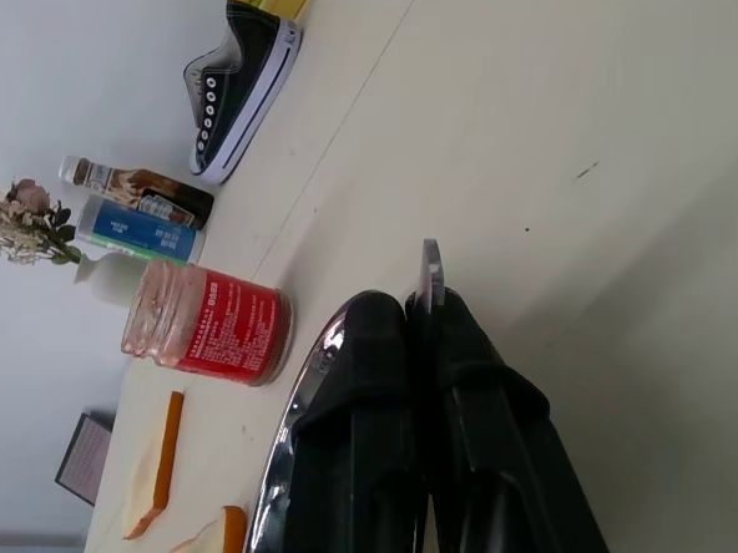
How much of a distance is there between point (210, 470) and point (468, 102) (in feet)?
0.915

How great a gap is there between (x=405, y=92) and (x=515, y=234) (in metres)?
0.128

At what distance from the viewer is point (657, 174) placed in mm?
109

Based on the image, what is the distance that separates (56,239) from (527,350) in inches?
27.34

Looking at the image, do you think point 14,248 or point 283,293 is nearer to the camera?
point 283,293

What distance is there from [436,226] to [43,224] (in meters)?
0.641

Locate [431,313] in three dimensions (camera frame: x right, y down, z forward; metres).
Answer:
(0.010, 0.006, 0.078)

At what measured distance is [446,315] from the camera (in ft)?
0.254

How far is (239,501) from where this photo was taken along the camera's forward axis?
266mm

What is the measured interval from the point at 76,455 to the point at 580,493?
126.8 cm

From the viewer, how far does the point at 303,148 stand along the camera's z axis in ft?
1.176

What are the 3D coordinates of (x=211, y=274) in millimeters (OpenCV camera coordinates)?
(-83, -1, 258)

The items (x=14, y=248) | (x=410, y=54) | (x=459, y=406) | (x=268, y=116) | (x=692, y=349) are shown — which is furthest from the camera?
(x=14, y=248)

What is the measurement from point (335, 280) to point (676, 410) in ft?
0.558

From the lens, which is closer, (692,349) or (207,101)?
(692,349)

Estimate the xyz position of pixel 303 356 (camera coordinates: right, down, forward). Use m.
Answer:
(-0.033, 0.041, 0.249)

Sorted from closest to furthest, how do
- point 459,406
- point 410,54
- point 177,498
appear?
point 459,406 < point 410,54 < point 177,498

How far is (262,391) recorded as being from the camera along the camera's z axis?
286 millimetres

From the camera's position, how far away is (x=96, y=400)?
0.993m

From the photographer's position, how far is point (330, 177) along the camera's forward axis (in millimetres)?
292

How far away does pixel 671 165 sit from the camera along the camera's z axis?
10.7 cm

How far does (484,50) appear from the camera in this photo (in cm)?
18.8
